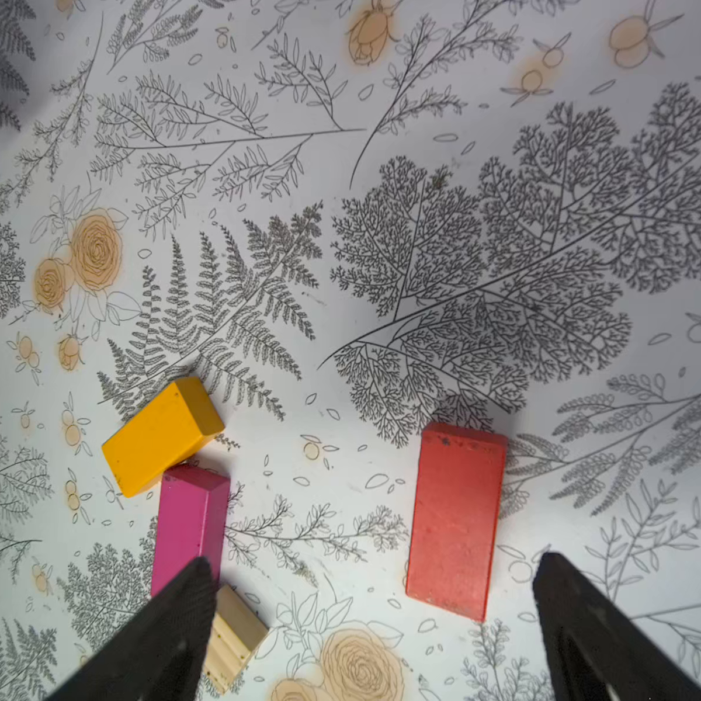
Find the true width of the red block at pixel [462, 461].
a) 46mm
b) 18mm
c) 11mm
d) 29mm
d) 29mm
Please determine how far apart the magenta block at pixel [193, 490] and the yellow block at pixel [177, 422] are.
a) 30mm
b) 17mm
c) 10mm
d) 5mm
a) 30mm
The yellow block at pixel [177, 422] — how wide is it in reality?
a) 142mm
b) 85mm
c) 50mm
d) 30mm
d) 30mm
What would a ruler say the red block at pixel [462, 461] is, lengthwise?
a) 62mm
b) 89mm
a) 62mm
